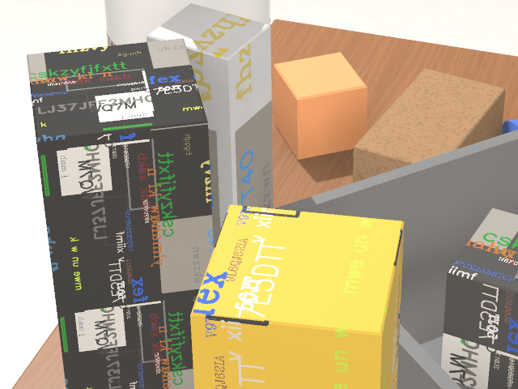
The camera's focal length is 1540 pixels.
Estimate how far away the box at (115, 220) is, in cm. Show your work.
Physical size ≈ 7.4 cm
Opposite edges: (47, 228), (211, 210)
Size in the image = √((211 - 47)² + (228 - 210)²) = 165 px
Depth = focal length · physical size / size in the image = 1540 · 7.4 / 165 = 69.1 cm
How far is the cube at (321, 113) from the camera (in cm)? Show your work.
Physical size ≈ 6.4 cm
Opposite edges: (312, 58), (329, 153)
Size in the image = √((329 - 312)² + (153 - 58)²) = 97 px
Depth = focal length · physical size / size in the image = 1540 · 6.4 / 97 = 101.6 cm
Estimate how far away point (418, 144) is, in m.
0.938
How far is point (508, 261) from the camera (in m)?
0.784
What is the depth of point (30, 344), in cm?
183.8
